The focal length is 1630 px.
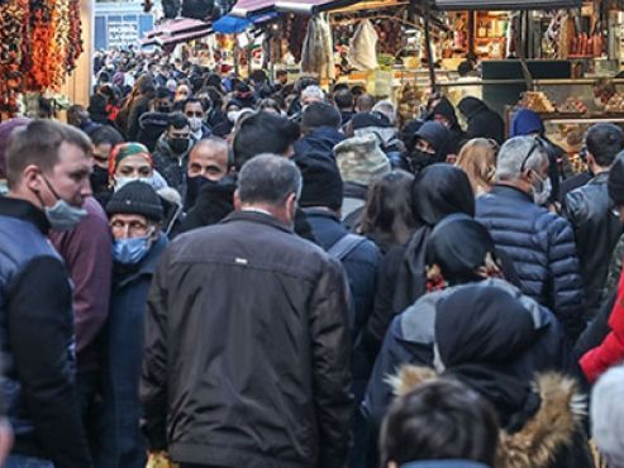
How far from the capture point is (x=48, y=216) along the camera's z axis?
5.54m

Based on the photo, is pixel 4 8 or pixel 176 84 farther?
pixel 176 84

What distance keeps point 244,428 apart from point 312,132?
20.1 ft

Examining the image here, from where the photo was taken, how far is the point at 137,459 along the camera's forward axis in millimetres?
6904

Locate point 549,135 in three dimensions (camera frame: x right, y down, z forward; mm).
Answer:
(2280, -940, 15525)

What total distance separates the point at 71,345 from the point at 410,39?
71.0 ft

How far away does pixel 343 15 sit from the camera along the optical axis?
2457cm

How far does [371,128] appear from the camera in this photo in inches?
476

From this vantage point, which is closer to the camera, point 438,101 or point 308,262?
point 308,262

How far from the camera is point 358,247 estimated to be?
7036 mm

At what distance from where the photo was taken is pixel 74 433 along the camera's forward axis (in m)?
5.38

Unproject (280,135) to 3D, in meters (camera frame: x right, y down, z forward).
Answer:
(-0.16, -0.51, 8.46)

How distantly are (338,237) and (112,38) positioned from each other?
190ft

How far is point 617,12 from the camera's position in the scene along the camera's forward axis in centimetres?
2008

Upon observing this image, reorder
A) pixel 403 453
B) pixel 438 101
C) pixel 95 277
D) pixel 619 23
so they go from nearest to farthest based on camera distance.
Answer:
pixel 403 453 → pixel 95 277 → pixel 438 101 → pixel 619 23

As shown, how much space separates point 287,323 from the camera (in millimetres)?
5621

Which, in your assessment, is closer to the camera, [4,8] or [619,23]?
[4,8]

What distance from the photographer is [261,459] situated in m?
5.59

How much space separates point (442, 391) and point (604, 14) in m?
17.1

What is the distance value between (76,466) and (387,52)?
63.4 feet

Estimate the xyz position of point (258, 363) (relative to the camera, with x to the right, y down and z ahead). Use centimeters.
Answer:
(-18, 45, 558)

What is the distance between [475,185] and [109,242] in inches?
88.6

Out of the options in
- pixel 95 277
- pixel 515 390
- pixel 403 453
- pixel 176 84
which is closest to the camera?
pixel 403 453
